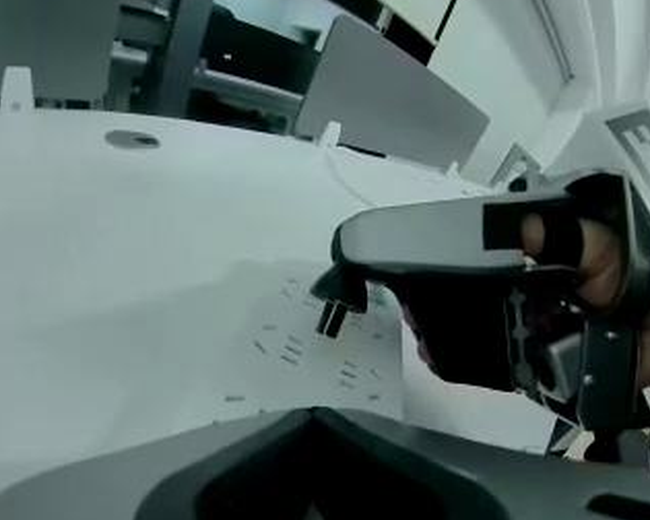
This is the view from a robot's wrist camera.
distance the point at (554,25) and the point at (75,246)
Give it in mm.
2326 mm

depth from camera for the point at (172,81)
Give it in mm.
630 mm

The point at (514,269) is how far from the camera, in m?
0.114 m

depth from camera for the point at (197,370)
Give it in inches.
5.6 in

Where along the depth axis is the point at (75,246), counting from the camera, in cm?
16.8 cm

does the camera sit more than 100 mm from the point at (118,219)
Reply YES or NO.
YES

